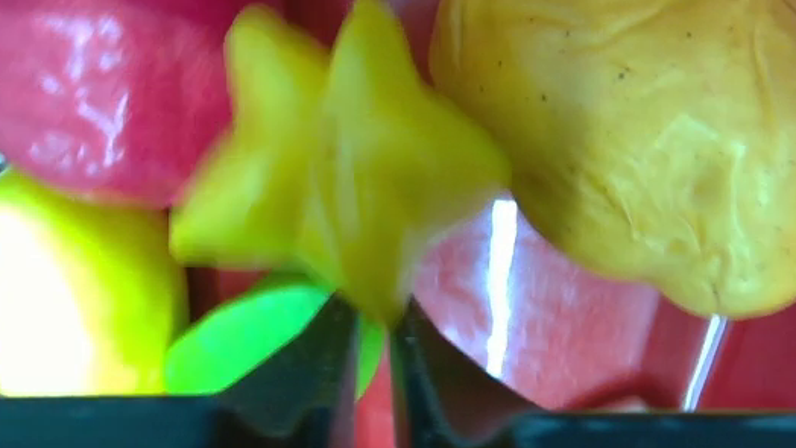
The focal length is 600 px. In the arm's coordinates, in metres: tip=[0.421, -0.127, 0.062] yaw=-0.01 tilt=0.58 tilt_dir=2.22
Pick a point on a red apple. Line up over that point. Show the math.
Red apple: at (90, 2)
Where the gripper would land: (426, 231)
Error right in the picture ~ -0.044 m
Error up in the picture ~ 0.071 m
Picture right, in the arm's axes = (cos(yaw), sin(yaw)) = (cos(-0.01), sin(-0.01)) = (1.000, -0.010)
Picture up, in the arm's axes = (-sin(yaw), cos(yaw)) = (0.010, 1.000)
Move = error right * picture right + error up * picture up = -0.044 * (1.000, -0.010) + 0.071 * (0.010, 1.000) = (-0.043, 0.071) m
Goal = tip + move = (0.421, -0.127) + (-0.043, 0.071) = (0.378, -0.056) m
Distance to move = sqrt((-0.043)**2 + 0.071**2) = 0.083 m
Lined up before moving (within 0.02 m)? 0.083 >= 0.02, so no
